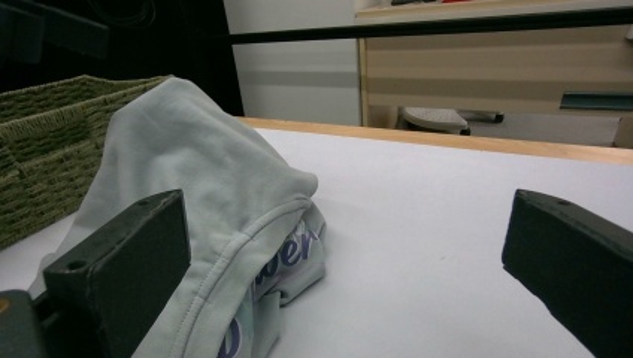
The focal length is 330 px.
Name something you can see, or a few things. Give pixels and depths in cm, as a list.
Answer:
- garment [202, 194]: 22.8 cm

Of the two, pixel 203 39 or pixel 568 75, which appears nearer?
pixel 568 75

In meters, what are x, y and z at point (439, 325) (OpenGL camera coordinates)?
(0.083, -0.097, -0.215)

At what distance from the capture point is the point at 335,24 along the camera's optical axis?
1483 mm

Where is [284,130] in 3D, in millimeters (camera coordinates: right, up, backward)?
(-57, 91, -598)

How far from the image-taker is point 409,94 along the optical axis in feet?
4.939

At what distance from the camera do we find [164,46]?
61.69 inches

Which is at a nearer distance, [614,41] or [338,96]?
[614,41]

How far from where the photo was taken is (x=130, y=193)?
0.232m

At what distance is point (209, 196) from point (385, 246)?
15.6 cm

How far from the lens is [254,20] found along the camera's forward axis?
1.666 meters

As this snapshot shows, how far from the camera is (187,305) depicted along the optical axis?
0.174 m

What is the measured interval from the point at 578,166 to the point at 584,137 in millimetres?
1713

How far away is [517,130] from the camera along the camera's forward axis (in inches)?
71.83

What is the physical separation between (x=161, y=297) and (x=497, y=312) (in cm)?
22.1

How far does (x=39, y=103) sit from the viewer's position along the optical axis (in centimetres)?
55.1

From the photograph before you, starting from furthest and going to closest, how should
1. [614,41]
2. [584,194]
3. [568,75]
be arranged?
[568,75] > [614,41] > [584,194]

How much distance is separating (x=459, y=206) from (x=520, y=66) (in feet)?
3.920
